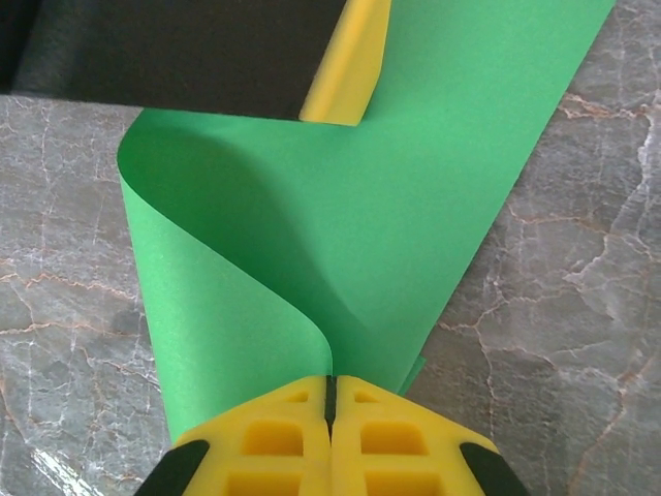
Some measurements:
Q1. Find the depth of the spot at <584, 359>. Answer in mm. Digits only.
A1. 88

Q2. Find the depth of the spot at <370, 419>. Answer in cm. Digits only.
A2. 7.1

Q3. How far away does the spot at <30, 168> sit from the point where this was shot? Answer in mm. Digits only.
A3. 131

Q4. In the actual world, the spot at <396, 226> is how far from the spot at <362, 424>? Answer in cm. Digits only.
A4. 4.5

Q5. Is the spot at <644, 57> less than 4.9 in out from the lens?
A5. yep

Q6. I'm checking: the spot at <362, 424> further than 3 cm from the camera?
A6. yep

